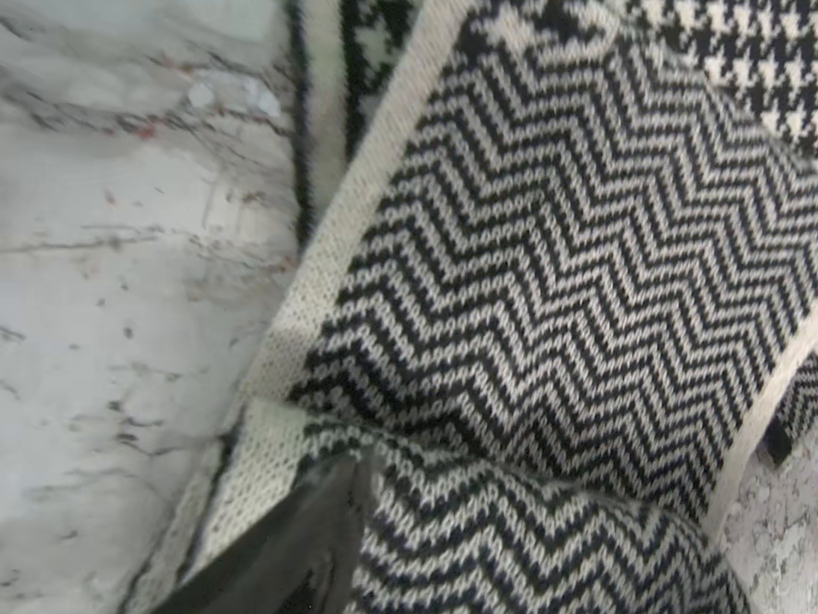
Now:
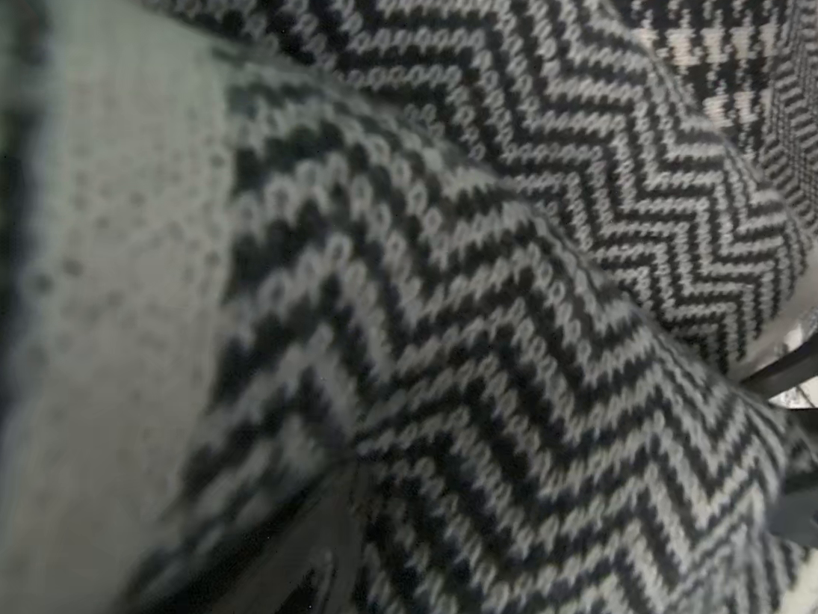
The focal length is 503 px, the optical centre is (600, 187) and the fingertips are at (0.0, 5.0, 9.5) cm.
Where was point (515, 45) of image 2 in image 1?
[609, 98]
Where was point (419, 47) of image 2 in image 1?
[553, 109]
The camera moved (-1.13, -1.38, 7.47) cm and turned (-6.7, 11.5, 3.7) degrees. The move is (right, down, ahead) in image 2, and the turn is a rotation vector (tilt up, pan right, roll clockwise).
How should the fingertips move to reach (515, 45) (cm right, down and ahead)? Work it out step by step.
In image 1: (609, 98)
Lens distortion: small, but non-square pixels can throw off triangulation
Depth by eye ≈ 14.2 cm
Right of the camera ≈ -2.4 cm
Down from the camera ≈ -3.8 cm
From the fingertips = (right, down, depth) - fingertips = (-2.4, -3.8, 14.2) - (0.0, 5.0, 9.5) = (-2.4, -8.8, 4.7) cm
Between the fingers? no
